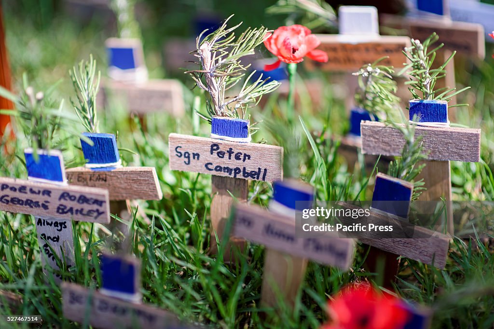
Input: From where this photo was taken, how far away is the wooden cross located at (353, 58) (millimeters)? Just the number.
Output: 760
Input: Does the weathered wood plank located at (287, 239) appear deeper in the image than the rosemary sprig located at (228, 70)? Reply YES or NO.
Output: NO
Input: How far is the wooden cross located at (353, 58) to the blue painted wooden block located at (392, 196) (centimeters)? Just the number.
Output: 24.1
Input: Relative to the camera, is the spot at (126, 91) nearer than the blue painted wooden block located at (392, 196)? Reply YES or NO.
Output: NO
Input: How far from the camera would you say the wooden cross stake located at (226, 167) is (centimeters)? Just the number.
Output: 60.7
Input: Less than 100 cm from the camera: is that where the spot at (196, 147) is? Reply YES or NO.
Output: YES
